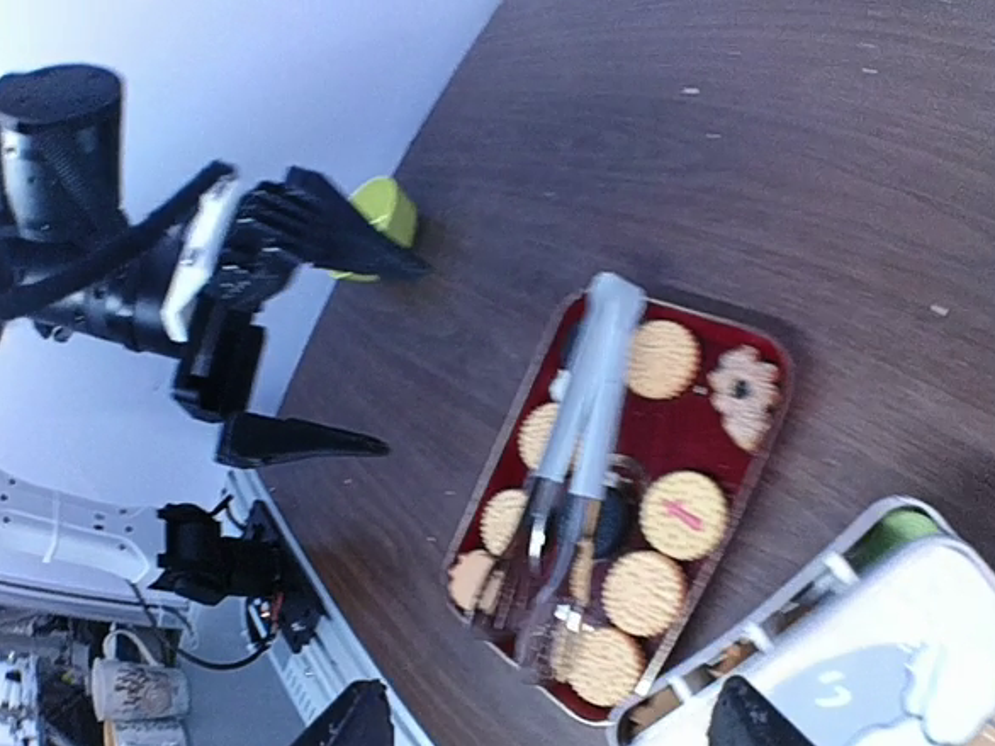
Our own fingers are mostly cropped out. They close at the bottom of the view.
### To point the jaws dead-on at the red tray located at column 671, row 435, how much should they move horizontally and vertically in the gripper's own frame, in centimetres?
7.5 cm right and 6.2 cm down

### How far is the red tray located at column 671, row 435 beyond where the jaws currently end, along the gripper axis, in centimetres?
around 23.0 cm

